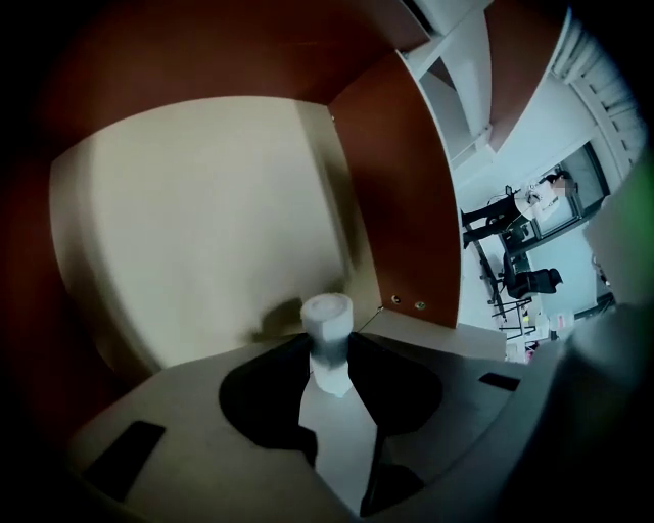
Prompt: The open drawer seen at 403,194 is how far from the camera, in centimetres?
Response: Approximately 13.0 cm.

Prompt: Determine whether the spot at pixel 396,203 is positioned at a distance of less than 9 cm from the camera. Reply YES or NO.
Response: NO

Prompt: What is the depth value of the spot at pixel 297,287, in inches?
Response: Its depth is about 5.2 in.

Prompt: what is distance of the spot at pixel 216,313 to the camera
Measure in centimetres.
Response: The depth is 9.4 cm.

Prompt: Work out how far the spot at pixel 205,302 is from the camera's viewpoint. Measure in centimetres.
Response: Maybe 8.9 cm.

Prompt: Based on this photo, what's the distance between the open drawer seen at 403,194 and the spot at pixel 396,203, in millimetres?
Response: Roughly 11 mm.

